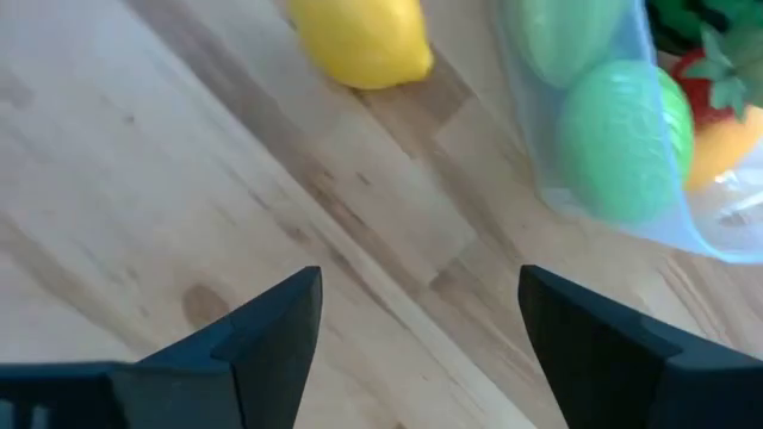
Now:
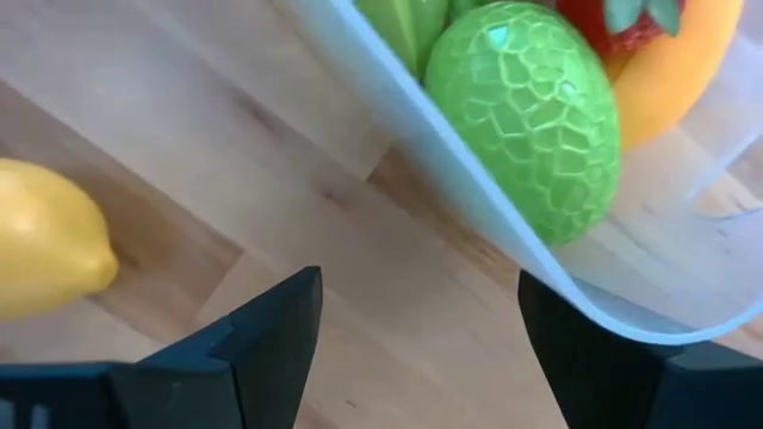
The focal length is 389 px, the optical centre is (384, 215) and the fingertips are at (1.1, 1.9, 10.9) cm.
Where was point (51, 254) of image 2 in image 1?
[412, 49]
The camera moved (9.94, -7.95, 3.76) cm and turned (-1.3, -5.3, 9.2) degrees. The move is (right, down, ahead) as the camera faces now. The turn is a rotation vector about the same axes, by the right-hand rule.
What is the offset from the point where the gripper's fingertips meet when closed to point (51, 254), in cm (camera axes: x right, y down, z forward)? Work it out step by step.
Match in image 1: (412, 49)
Lens distortion: small
Corrected for the turn = (412, 49) rotated by (1.3, 5.3, -9.2) degrees = (421, 32)
Parallax in x = 421 - 51 = 370 px
Pixels from centre = 421 - 384 = 37 px
Depth = (focal length * move right - pixels from centre * move ahead) / parallax = (389 * 9.94 - 37 * 3.76) / 370 = (3866.66 - 139.12) / 370 = 3727.54 / 370 = 10.1 cm
Right of the camera: about -8.8 cm
Down from the camera: about 1.0 cm
From the fingertips = (right, down, depth) - fingertips = (-8.8, 1.0, 10.1) - (1.1, 1.9, 10.9) = (-9.9, -0.9, -0.8) cm
Between the fingers? no
